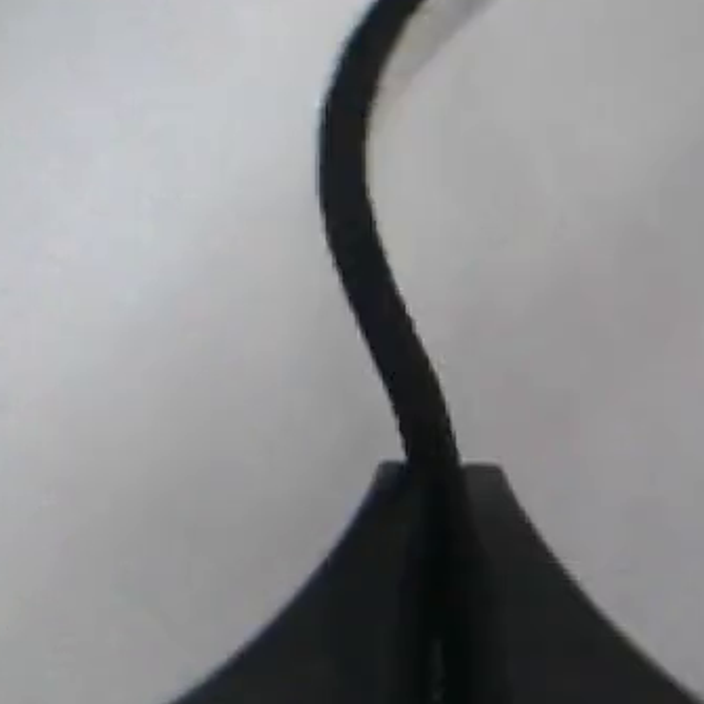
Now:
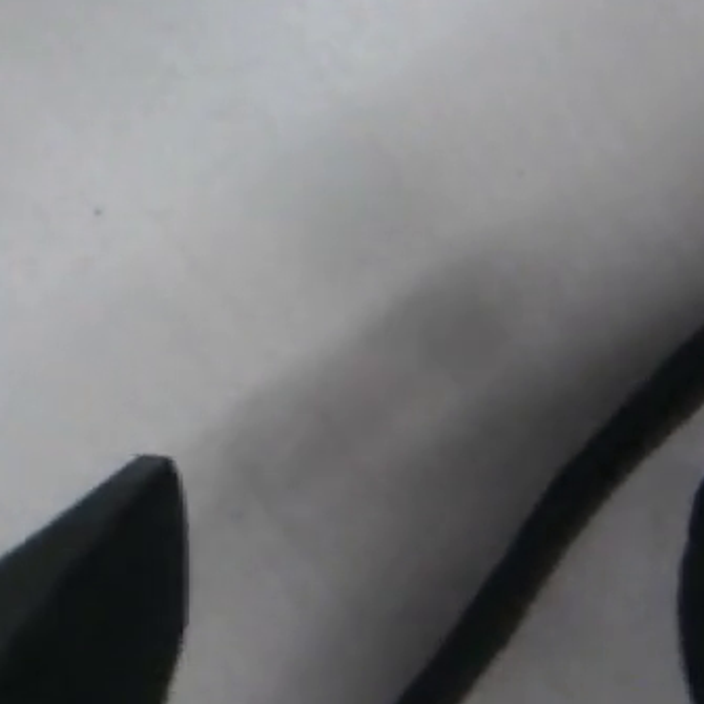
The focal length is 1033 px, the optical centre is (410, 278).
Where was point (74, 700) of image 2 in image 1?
on the gripper
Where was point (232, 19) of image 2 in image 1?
[89, 233]
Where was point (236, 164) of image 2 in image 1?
[109, 338]
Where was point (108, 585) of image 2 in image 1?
on the gripper
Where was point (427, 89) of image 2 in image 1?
[244, 258]
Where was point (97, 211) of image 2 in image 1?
[3, 394]
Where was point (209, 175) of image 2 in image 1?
[89, 350]
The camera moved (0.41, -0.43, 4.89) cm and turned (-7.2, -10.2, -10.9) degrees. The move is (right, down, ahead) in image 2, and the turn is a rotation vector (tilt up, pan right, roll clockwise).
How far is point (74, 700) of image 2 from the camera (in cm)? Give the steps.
Match in image 1: it moves with the camera, so can't triangulate
Depth by eye ≈ 8.7 cm
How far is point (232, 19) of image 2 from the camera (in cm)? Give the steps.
Match in image 1: (89, 233)
Lens distortion: small
Corrected for the turn = (89, 233) rotated by (7.2, 10.2, 10.9) degrees = (304, 64)
Disparity in x = 304 - 232 = 72 px
Pixels from centre = 304 - 410 = -106 px
Depth = (focal length * move right - pixels from centre * move ahead) / disparity = (1033 * 0.41 - (-106) * 4.89) / 72 = (423.53 - (-518.34)) / 72 = 941.87 / 72 = 13.1 cm
